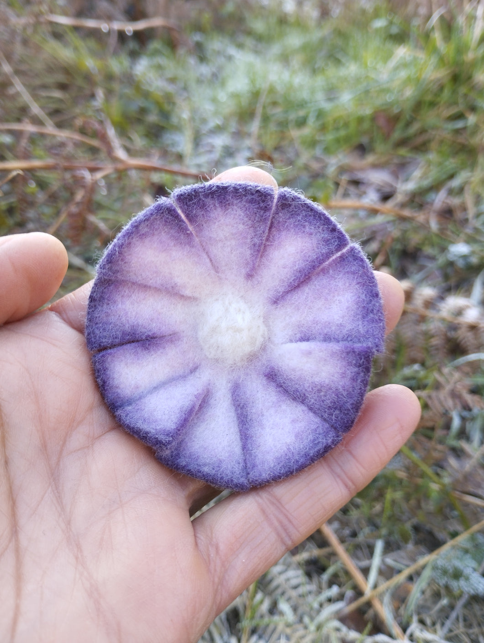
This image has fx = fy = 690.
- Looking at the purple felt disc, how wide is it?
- 7.3 cm
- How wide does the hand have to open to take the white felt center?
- 1.7 cm
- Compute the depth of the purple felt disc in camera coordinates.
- 16.7 cm
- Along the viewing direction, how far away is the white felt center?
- 16.7 cm
